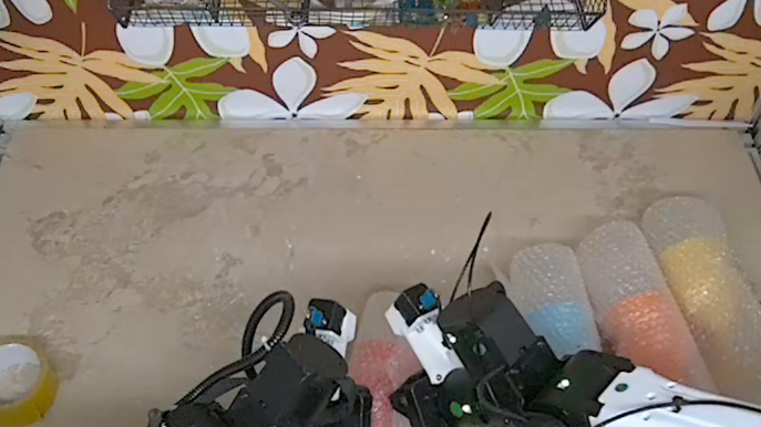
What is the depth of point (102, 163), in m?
1.179
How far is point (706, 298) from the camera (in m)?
0.956
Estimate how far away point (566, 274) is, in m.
0.965
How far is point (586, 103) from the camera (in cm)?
124.0
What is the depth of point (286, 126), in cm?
126.3
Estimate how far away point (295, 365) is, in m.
0.648
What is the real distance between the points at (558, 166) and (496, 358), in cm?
57.5
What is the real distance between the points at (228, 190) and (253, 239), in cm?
10.0
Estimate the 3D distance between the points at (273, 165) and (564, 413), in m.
0.663
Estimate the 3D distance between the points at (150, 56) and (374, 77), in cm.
33.1
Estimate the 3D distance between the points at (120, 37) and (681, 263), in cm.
80.8
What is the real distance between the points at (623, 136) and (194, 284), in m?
0.675
